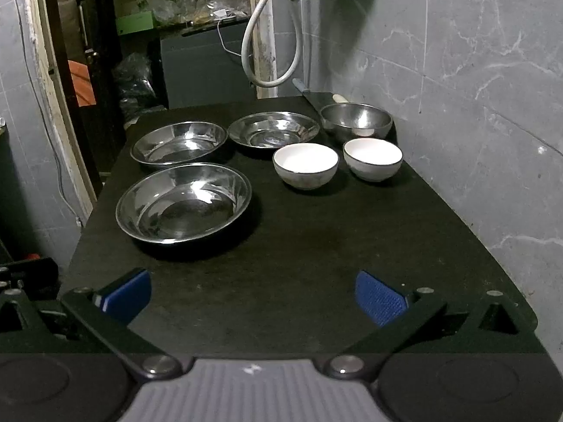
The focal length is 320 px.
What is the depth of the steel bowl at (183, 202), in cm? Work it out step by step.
Real size ≈ 16.4 cm
Edge pixels: (116, 219), (250, 187)
Apparent size = √((250 − 116)² + (219 − 187)²) = 138 px
Depth = focal length × real size ÷ apparent size = 320 × 16.4 ÷ 138 = 38.0 cm
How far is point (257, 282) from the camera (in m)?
0.299
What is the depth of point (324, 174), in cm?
39.1
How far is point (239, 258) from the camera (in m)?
0.328
